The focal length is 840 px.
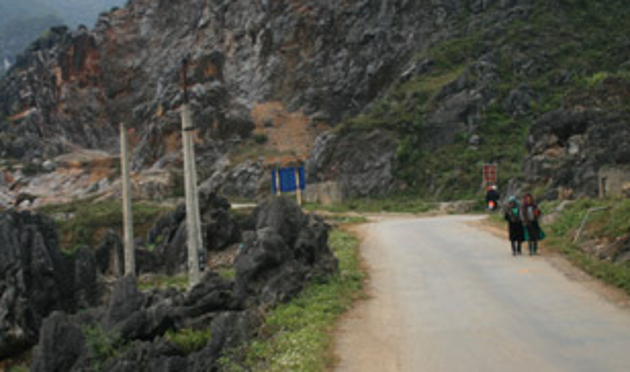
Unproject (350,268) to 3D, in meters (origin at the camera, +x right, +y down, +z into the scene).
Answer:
(0.82, 1.94, 19.68)

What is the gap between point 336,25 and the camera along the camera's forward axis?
233 feet

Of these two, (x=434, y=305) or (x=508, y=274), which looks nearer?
(x=434, y=305)

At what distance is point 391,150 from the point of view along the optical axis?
2013 inches

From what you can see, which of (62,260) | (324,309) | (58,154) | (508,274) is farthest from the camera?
(58,154)

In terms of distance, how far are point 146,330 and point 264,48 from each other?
59.5 m

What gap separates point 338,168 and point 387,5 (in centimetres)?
2150

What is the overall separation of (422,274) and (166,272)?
1408cm

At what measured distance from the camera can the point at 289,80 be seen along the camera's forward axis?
233 ft

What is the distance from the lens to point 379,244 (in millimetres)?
25353

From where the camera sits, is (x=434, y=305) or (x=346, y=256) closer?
(x=434, y=305)

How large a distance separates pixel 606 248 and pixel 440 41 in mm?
47149

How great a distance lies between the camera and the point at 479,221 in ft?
102

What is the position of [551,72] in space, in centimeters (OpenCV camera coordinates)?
(1481, -710, 5487)

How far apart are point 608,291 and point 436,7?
5430 centimetres

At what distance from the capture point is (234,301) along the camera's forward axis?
52.4ft

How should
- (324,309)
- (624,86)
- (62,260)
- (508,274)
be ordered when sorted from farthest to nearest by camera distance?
1. (624,86)
2. (62,260)
3. (508,274)
4. (324,309)

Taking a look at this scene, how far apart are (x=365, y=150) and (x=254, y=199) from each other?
782cm

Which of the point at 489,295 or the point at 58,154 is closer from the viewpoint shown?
the point at 489,295

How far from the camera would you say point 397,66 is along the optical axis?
6651cm

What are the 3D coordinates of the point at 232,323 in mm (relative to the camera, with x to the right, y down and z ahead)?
(-1291, 2146, 12942)

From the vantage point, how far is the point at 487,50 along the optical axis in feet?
195

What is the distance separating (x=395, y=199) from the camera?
157 ft
